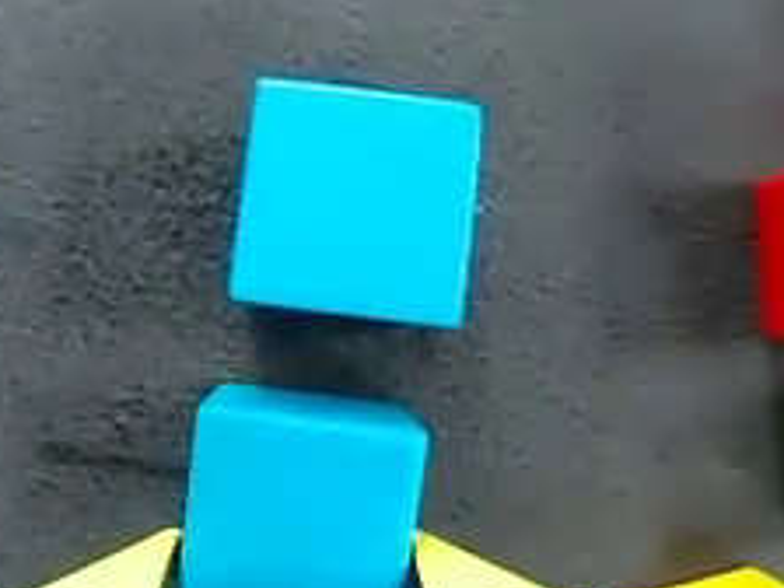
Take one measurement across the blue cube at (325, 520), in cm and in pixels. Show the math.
Real size ≈ 3.0 cm
Endpoints: (187, 502), (413, 532)
Size in pixels = √((413 − 187)² + (532 − 502)²) = 228 px
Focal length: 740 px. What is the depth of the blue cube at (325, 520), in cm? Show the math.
Depth = focal length × real size / size in pixels = 740 × 3.0 / 228 = 9.7 cm
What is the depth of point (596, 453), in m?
0.121
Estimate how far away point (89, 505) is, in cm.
12.5
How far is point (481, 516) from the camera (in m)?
0.121
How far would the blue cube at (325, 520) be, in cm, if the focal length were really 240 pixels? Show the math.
Depth = focal length × real size / size in pixels = 240 × 3.0 / 228 = 3.2 cm
